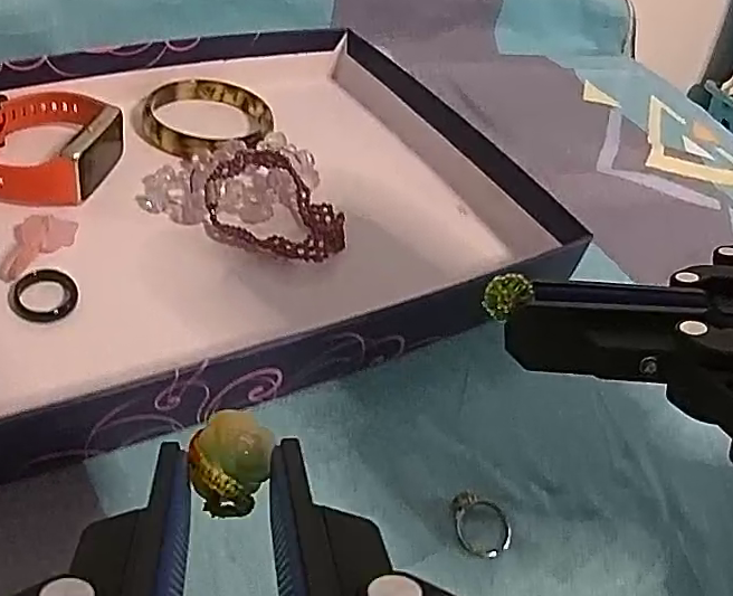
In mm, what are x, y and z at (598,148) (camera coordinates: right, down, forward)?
(148, -91, 406)

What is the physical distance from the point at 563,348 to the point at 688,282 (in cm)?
4.1

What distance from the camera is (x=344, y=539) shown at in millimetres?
94

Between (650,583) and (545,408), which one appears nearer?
(650,583)

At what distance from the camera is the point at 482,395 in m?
0.24

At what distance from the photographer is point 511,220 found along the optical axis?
0.30 metres

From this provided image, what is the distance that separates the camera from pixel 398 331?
0.22 metres

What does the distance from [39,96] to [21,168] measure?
2.28 inches

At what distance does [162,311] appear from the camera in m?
0.22

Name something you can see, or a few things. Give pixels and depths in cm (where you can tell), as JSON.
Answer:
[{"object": "yellow-green charm", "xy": [226, 456], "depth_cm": 11.8}, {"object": "bangle", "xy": [206, 111]}]

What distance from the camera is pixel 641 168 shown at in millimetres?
402

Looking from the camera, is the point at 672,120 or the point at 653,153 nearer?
the point at 653,153

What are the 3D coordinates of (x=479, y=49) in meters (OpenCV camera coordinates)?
(0.099, -0.200, 0.533)

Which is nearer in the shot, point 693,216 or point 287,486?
point 287,486

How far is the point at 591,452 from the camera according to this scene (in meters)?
0.23

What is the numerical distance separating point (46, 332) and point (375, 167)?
0.576 ft

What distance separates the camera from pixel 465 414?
0.23 meters

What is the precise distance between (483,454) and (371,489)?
0.04 m
